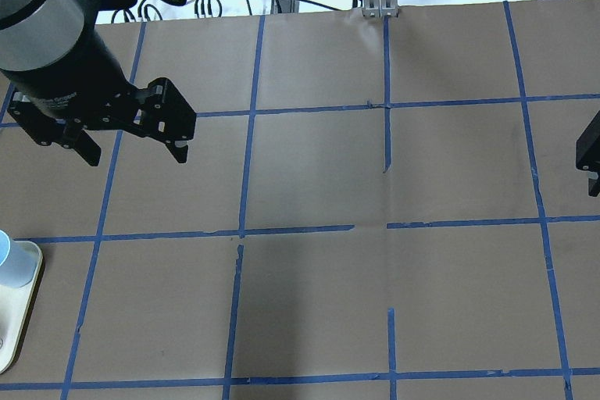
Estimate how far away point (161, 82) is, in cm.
47.1
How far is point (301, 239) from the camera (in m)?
0.882
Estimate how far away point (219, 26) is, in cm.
108.9
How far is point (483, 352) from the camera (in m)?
0.793
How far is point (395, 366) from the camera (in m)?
0.792
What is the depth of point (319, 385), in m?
0.786
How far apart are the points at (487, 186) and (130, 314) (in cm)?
60.1
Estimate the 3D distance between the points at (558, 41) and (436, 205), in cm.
41.7
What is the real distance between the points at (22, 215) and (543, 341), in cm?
88.2
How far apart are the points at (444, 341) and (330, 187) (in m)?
0.316
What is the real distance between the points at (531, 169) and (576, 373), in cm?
33.6
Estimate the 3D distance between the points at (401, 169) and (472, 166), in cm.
11.9
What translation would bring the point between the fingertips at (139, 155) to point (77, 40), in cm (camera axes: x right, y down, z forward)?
2.4, -6.1, -15.9
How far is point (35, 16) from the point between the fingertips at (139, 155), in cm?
21.1
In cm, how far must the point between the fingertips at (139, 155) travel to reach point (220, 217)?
34.8
